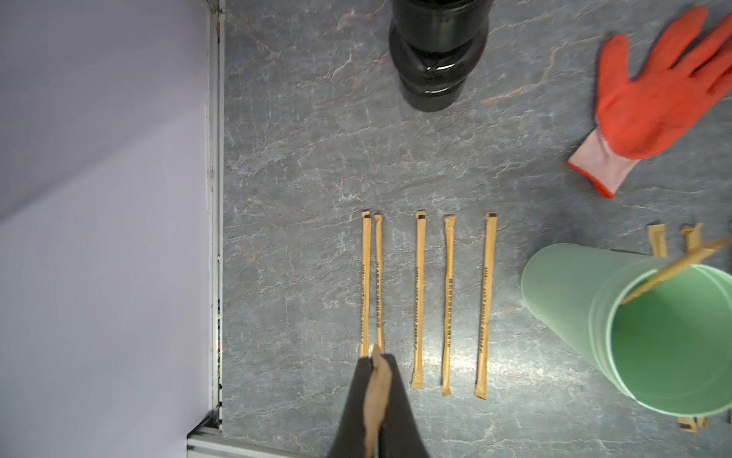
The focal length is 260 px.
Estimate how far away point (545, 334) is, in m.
0.345
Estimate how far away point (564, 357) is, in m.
0.342
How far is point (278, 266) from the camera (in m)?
0.409
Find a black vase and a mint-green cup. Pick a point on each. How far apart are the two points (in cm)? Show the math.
Black vase: pixel (438, 31), depth: about 21.0 cm
Mint-green cup: pixel (657, 344), depth: about 24.8 cm
Gap across the image: about 33.9 cm
Depth gap = 24.8 - 21.0 = 3.8 cm
Straight-line distance = sqrt(gap across the image^2 + depth gap^2) = sqrt(33.9^2 + 3.8^2) = 34.1 cm
